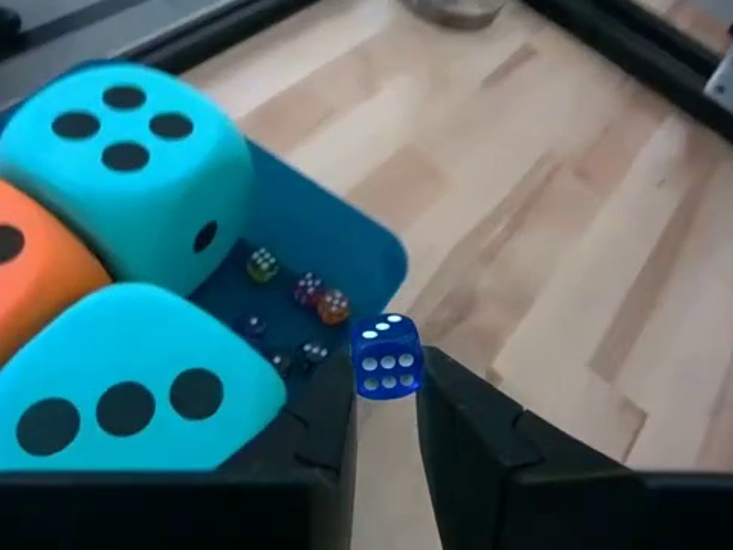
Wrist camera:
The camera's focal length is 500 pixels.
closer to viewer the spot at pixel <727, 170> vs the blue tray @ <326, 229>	the blue tray @ <326, 229>
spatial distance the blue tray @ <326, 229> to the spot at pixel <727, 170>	362 mm
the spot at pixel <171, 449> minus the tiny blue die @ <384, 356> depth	48 mm
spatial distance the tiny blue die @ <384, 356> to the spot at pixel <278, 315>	170 mm
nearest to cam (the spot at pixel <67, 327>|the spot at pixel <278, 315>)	the spot at pixel <67, 327>
